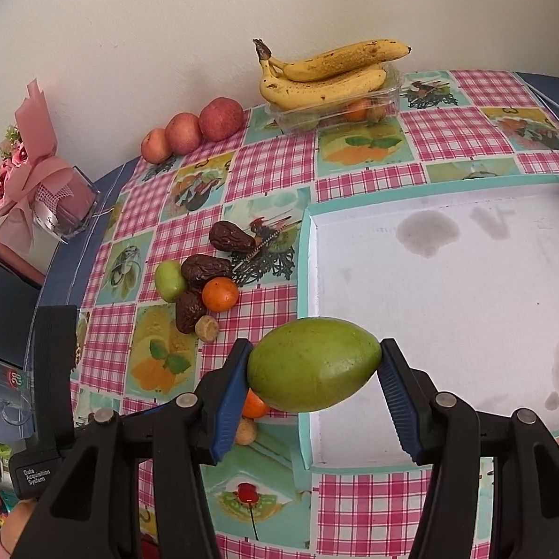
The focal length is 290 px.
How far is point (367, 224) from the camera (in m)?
0.273
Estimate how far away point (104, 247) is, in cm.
41.3
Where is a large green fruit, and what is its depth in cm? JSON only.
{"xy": [314, 364], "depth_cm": 9.5}
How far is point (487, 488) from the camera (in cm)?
13.9
